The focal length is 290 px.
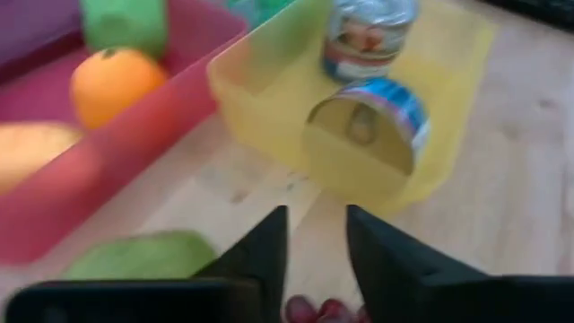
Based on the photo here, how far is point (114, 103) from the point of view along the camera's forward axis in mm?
198

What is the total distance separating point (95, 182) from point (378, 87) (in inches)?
8.12

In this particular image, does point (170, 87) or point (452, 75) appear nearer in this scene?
point (170, 87)

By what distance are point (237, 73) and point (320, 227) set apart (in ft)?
0.461

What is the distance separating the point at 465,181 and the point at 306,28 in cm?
21.8

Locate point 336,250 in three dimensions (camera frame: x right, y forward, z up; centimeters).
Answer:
(3.5, 21.2, -6.3)

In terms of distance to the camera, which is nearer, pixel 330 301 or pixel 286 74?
pixel 330 301

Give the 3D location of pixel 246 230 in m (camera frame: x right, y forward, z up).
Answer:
(-0.032, 0.215, -0.048)

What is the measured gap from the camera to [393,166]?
7.74 inches

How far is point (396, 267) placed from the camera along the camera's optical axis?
66 mm

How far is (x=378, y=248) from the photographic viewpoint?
7.5cm

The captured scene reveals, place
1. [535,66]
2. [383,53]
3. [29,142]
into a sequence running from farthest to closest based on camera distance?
[535,66], [383,53], [29,142]

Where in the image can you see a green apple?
(144, 256)

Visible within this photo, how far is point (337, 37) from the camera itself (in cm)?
27.2

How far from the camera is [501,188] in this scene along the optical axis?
26.2 centimetres

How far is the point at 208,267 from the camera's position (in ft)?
0.206

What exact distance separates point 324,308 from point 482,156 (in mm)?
218

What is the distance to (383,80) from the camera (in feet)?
0.674
